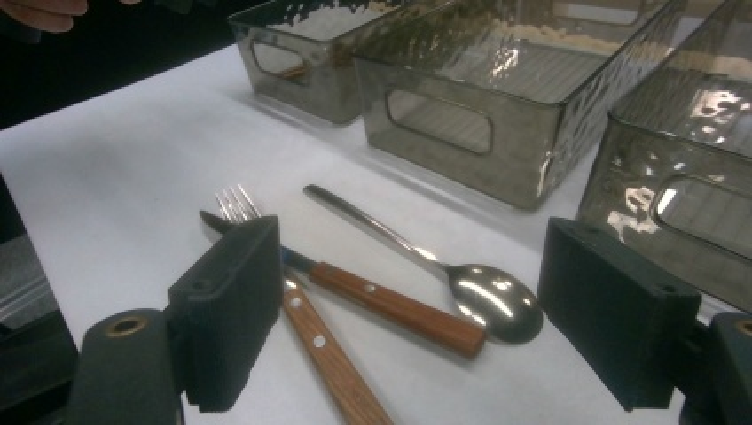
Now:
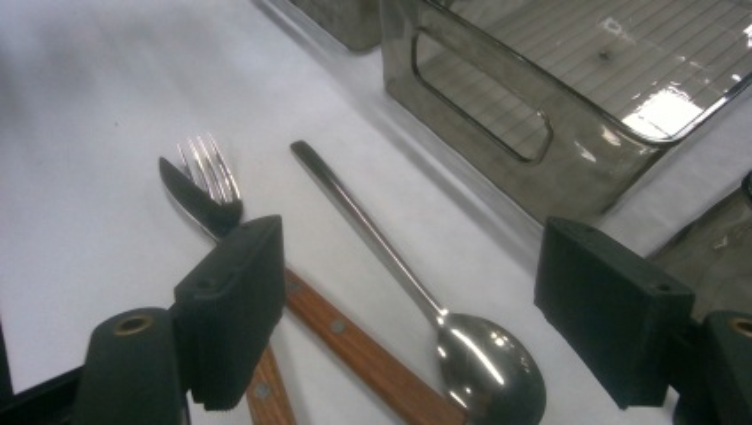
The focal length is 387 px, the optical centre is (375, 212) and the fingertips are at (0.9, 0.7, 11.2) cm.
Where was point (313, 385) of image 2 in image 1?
[357, 340]
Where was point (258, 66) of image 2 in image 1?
[265, 145]
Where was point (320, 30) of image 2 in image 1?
[309, 116]
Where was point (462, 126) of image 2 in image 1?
[432, 149]
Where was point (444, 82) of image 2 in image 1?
[413, 119]
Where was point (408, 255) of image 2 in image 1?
[412, 240]
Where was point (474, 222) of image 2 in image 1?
[457, 212]
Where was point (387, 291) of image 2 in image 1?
[401, 266]
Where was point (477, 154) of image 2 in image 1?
[447, 166]
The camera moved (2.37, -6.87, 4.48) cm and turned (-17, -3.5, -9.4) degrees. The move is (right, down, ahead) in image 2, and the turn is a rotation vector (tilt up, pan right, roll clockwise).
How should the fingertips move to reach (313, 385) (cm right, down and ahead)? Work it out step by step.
Same point in image 1: (357, 340)
Lens distortion: small
Without the rotation = (357, 340) rotated by (17, 3.5, 9.4) degrees = (371, 219)
Disparity in y = 219 - 385 = -166 px
Pixels from centre = 219 - 212 = 7 px
Depth = (focal length * move down - pixels from centre * move ahead) / disparity = (387 * (-6.87) - 7 * 4.48) / (-166) = (-2658.69 - 31.36) / (-166) = -2690.05 / (-166) = 16.2 cm
Right of the camera = (x - centre x) * depth / focal length = (313 - 375) * 16.2 / 387 = -2.6 cm
Down from the camera = (y - centre y) * depth / focal length = (385 - 212) * 16.2 / 387 = 7.2 cm
From the fingertips = (right, down, depth) - fingertips = (-2.6, 7.2, 16.2) - (0.9, 0.7, 11.2) = (-3.5, 6.5, 5.0) cm
If I closed now, would that point be between the fingertips? no
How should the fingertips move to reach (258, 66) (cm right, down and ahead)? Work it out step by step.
Same point in image 1: (265, 145)
Lens distortion: small
Without the rotation = (265, 145) rotated by (17, 3.5, 9.4) degrees = (303, 1)
Disparity in y = 1 - 66 = -65 px
Pixels from centre = 1 - 212 = -211 px
Depth = (focal length * move down - pixels from centre * move ahead) / disparity = (387 * (-6.87) - (-211) * 4.48) / (-65) = (-2658.69 - (-945.28)) / (-65) = -1713.41 / (-65) = 26.4 cm
Right of the camera = (x - centre x) * depth / focal length = (258 - 375) * 26.4 / 387 = -8.0 cm
Down from the camera = (y - centre y) * depth / focal length = (66 - 212) * 26.4 / 387 = -10.0 cm
From the fingertips = (right, down, depth) - fingertips = (-8.0, -10.0, 26.4) - (0.9, 0.7, 11.2) = (-8.9, -10.7, 15.2) cm
If I closed now, would that point be between the fingertips? no
